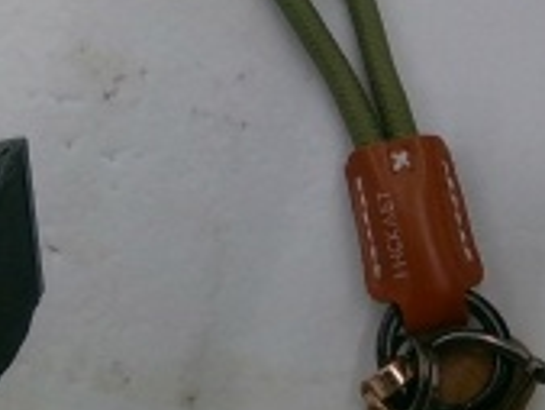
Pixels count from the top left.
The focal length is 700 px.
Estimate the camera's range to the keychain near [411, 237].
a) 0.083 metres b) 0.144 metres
b) 0.144 metres
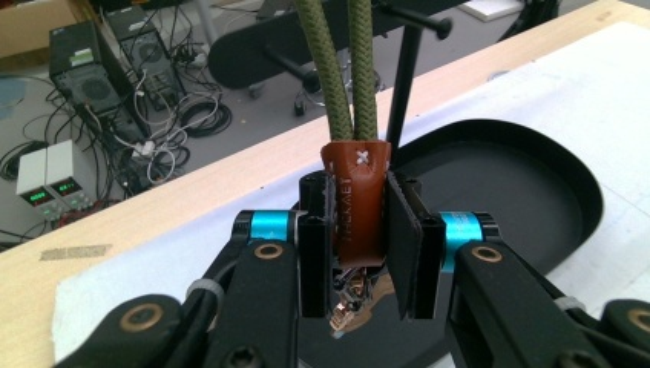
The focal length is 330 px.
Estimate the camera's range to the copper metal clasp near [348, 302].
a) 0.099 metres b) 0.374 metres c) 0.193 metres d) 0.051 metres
a) 0.099 metres
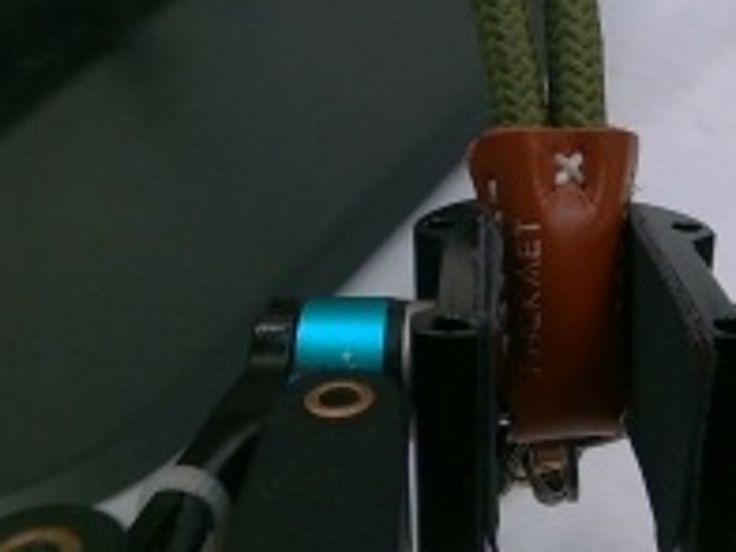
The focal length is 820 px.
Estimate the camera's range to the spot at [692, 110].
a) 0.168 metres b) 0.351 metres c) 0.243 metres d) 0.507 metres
c) 0.243 metres
